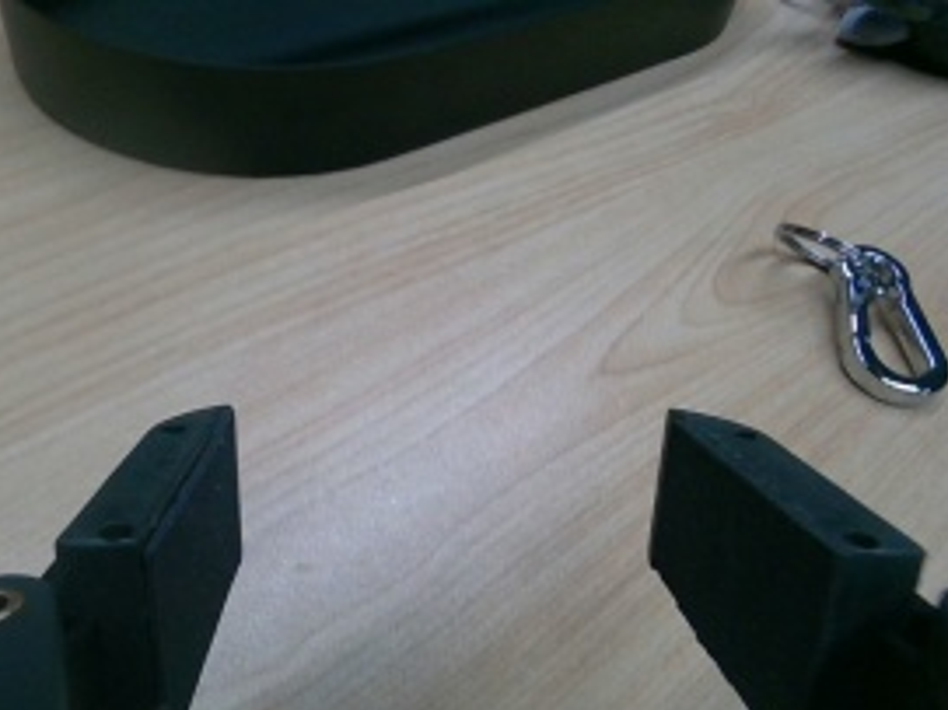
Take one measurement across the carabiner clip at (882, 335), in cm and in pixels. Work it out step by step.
Actual size ≈ 4.4 cm
Endpoints: (833, 237), (916, 403)
Size in the image = √((916 - 833)² + (403 - 237)²) = 186 px
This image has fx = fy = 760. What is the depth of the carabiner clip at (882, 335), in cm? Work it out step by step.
Distance from the camera = focal length · actual size / size in the image = 760 · 4.4 / 186 = 18.0 cm
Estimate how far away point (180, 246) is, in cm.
18.8
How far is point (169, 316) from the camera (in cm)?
17.2
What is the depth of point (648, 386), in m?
0.172
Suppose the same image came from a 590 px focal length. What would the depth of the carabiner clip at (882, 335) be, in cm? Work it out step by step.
Distance from the camera = focal length · actual size / size in the image = 590 · 4.4 / 186 = 14.0 cm
